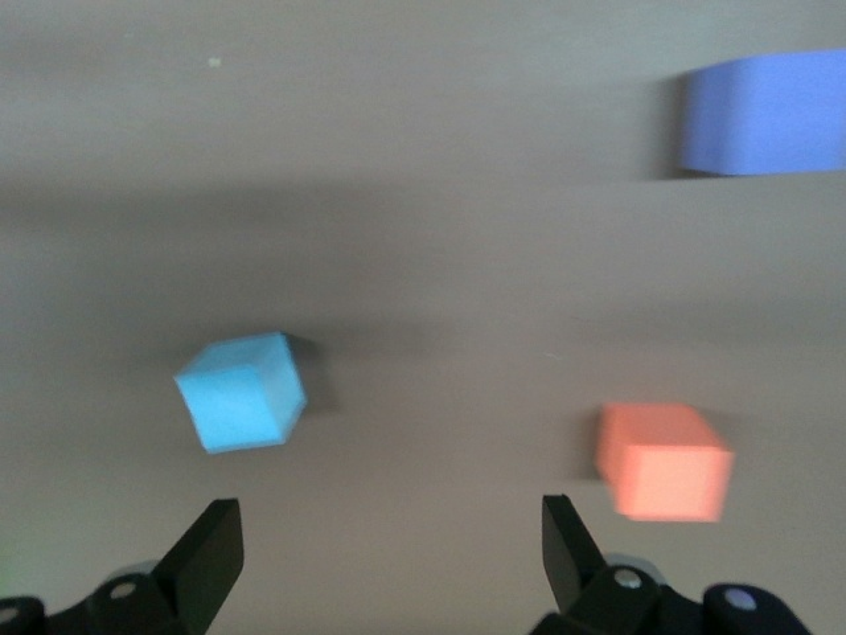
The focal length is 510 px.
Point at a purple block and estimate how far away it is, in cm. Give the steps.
Pixel: (764, 114)
Opposite edges: (759, 56), (766, 173)
Size in pixels = √((766 − 759)² + (173 − 56)²) = 117 px
Physical size ≈ 6.0 cm
Distance from the camera = focal length × physical size ÷ size in pixels = 510 × 6.0 ÷ 117 = 26.2 cm
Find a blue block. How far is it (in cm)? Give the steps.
Pixel: (242, 392)
Opposite edges: (189, 412), (299, 377)
Size in pixels = √((299 − 189)² + (412 − 377)²) = 115 px
Physical size ≈ 8.2 cm
Distance from the camera = focal length × physical size ÷ size in pixels = 510 × 8.2 ÷ 115 = 36.4 cm
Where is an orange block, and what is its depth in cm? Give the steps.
Pixel: (665, 462)
Opposite edges: (662, 519), (665, 403)
Size in pixels = √((665 − 662)² + (519 − 403)²) = 116 px
Physical size ≈ 8.7 cm
Distance from the camera = focal length × physical size ÷ size in pixels = 510 × 8.7 ÷ 116 = 38.2 cm
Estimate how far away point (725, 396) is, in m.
0.398
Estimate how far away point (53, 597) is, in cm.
51.3
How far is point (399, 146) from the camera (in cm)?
34.5
